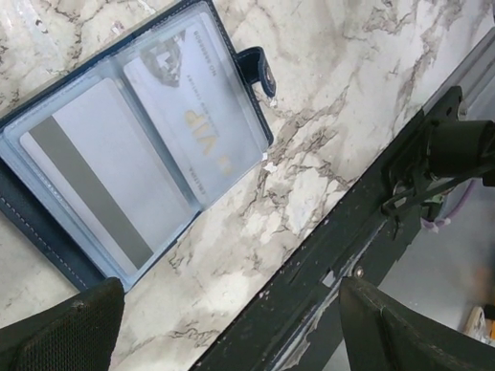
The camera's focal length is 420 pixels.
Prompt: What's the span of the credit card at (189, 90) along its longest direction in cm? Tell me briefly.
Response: Approximately 9.0 cm.

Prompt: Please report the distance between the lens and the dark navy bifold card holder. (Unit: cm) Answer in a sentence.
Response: That's 21.4 cm.

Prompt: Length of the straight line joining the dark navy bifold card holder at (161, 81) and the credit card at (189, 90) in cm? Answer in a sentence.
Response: My estimate is 1.7 cm.

